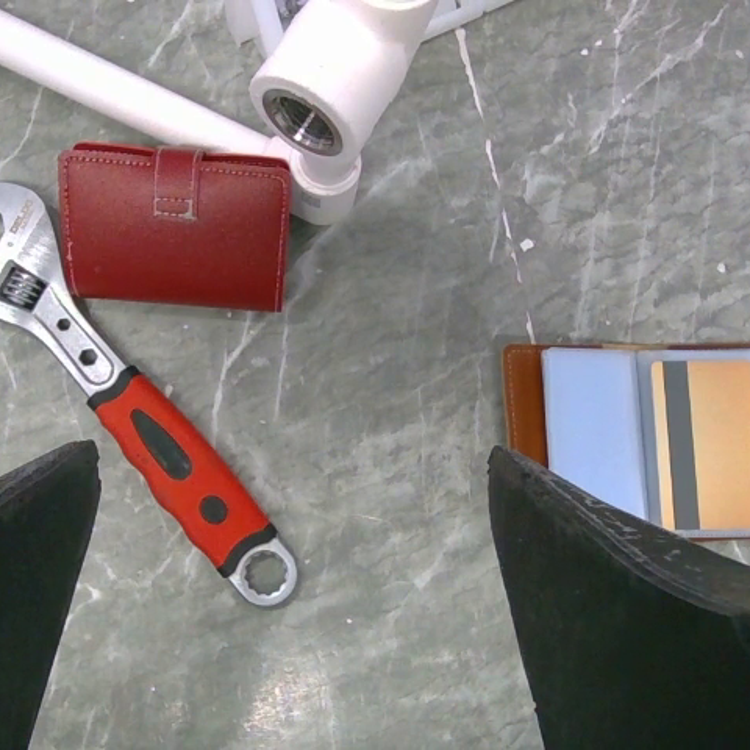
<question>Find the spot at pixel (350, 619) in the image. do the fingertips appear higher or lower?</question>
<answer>higher</answer>
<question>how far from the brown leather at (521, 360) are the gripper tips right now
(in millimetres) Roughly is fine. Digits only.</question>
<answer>212</answer>
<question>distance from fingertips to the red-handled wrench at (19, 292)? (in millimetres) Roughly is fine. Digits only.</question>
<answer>239</answer>
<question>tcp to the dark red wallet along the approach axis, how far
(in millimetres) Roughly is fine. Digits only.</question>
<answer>170</answer>
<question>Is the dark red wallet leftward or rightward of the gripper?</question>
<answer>left</answer>
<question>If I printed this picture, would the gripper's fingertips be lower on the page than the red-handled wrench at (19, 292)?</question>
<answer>yes</answer>
